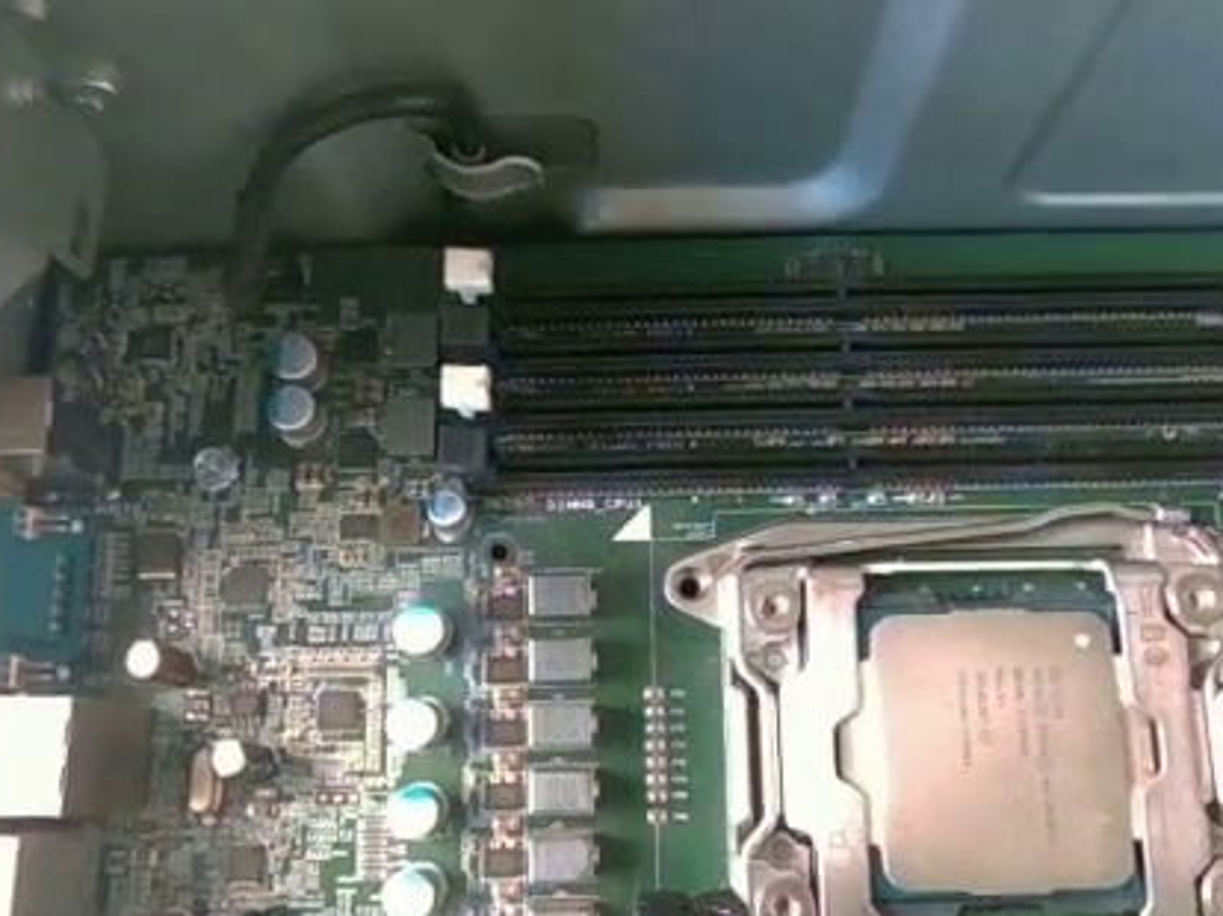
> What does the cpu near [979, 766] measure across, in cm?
4.5
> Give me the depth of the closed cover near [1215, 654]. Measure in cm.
18.8
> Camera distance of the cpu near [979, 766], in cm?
18.2
